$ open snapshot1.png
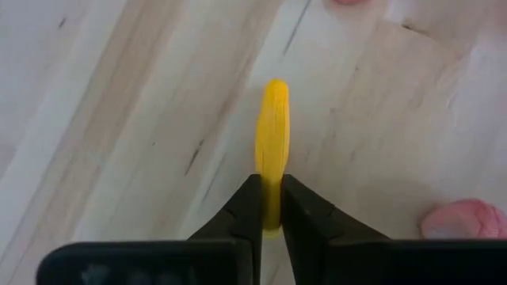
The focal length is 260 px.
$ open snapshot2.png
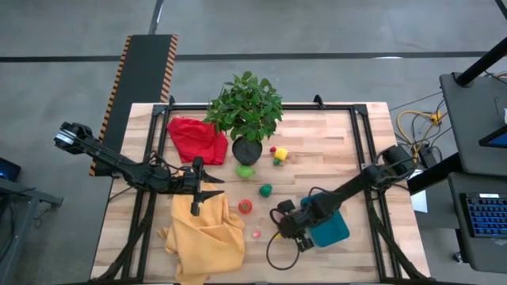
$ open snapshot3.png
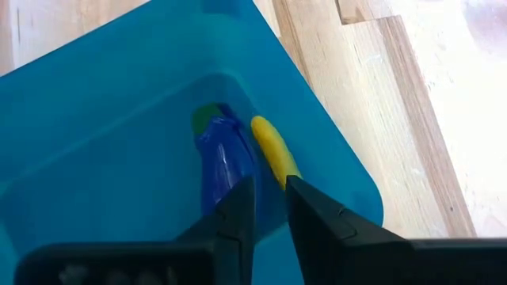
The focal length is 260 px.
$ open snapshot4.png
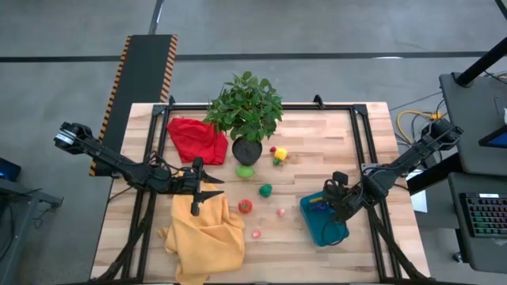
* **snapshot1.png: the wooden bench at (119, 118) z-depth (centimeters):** 12.2
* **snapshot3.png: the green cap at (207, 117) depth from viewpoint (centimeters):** 15.9
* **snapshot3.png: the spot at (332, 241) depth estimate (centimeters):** 6.2
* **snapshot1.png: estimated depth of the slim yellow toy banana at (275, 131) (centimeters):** 10.3
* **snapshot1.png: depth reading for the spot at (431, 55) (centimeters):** 11.9
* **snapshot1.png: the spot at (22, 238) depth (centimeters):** 12.0
